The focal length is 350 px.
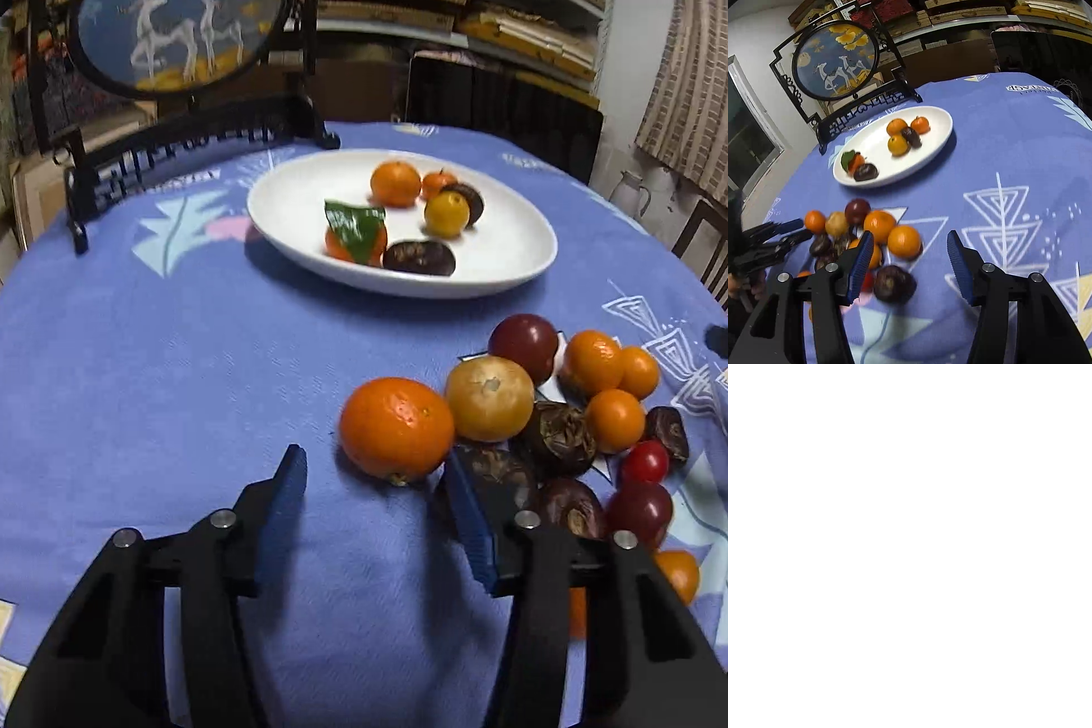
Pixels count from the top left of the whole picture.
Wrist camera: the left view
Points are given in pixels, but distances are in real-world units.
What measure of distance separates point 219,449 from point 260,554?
89mm

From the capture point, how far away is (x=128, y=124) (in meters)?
0.725

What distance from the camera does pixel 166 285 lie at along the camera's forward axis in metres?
0.220

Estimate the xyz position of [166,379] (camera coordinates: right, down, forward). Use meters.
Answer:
(-0.109, 0.008, 0.168)

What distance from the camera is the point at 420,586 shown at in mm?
114

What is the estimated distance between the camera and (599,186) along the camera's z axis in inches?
48.15

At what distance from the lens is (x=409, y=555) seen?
0.401 feet

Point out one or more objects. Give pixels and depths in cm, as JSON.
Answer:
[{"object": "green leaf", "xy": [355, 224], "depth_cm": 19.8}, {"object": "blue tablecloth", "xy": [155, 391], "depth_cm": 16.3}]

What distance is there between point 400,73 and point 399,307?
1.209 metres

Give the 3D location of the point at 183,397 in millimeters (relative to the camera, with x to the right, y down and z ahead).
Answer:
(-95, 17, 162)

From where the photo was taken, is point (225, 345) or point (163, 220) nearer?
point (225, 345)

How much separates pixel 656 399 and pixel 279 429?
0.831ft

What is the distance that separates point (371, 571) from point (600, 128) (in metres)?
1.878

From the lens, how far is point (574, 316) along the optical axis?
0.756 feet

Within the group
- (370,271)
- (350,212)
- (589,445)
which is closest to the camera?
(589,445)

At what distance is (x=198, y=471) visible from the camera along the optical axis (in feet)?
0.453

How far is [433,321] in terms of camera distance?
21.0 cm

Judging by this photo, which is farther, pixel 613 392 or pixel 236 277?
pixel 236 277
